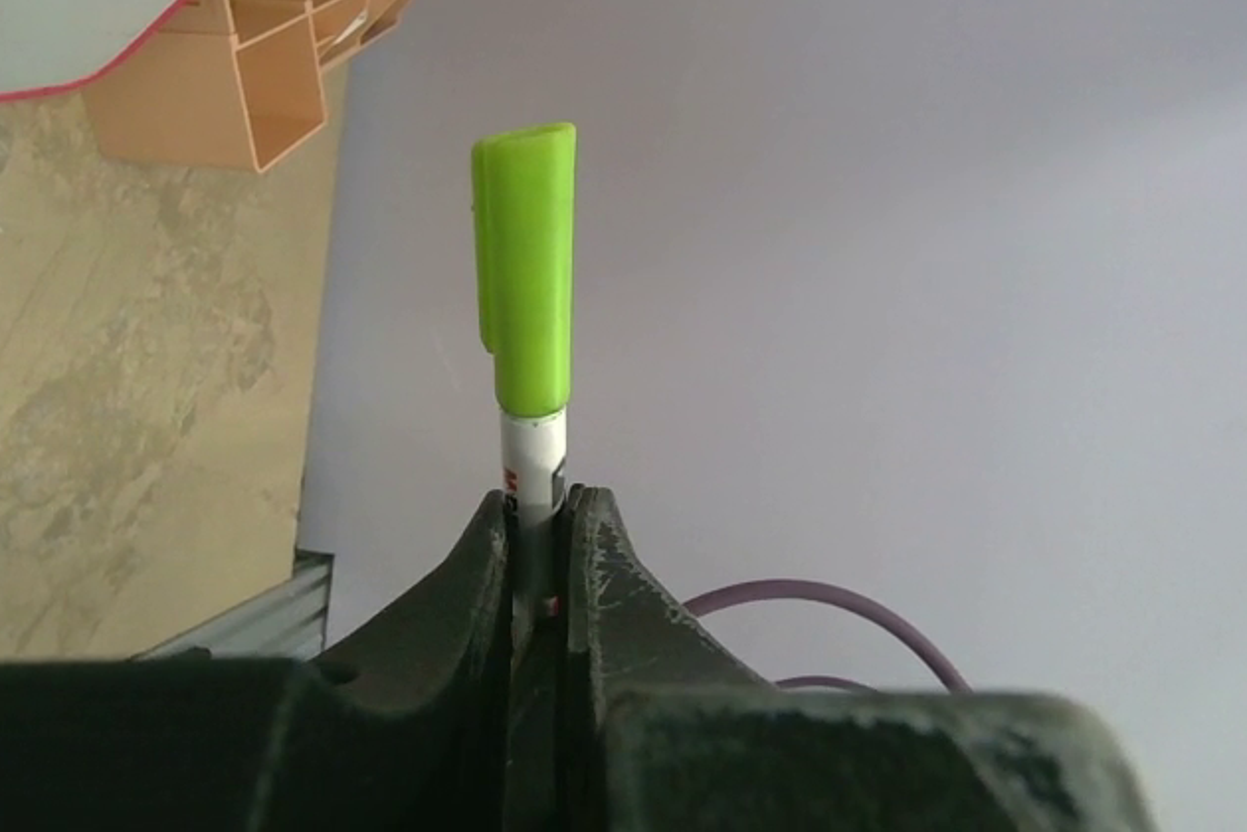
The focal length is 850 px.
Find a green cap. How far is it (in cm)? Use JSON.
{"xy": [523, 159], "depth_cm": 10.4}
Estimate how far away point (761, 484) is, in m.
0.722
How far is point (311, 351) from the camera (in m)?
0.720
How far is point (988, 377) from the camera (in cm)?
69.8
